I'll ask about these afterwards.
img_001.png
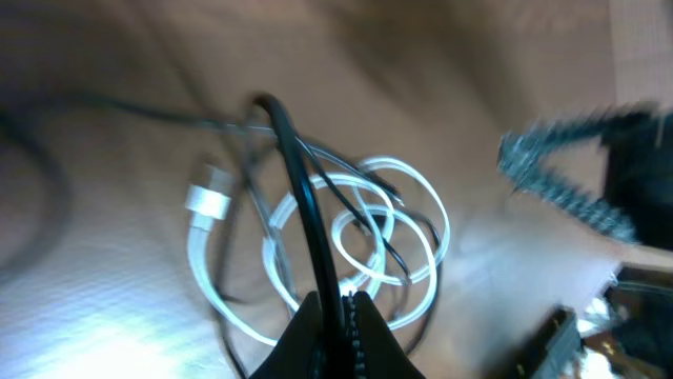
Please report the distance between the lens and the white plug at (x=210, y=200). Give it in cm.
19.4
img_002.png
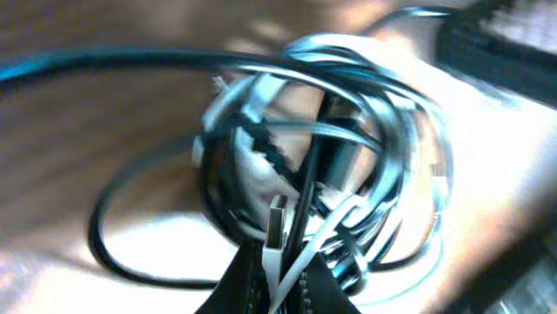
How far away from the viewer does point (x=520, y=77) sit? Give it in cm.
9.4
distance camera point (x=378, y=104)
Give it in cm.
12.7
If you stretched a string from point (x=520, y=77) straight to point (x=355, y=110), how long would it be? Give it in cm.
5.7
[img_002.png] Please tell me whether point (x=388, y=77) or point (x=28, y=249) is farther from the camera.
point (x=388, y=77)
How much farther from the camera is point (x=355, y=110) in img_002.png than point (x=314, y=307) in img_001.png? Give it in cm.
4.3
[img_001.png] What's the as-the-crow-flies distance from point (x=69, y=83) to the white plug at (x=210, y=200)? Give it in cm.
8.4
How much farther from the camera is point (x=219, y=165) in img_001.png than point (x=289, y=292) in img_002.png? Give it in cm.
12.0
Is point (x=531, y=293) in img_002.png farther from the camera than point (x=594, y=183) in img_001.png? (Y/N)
N
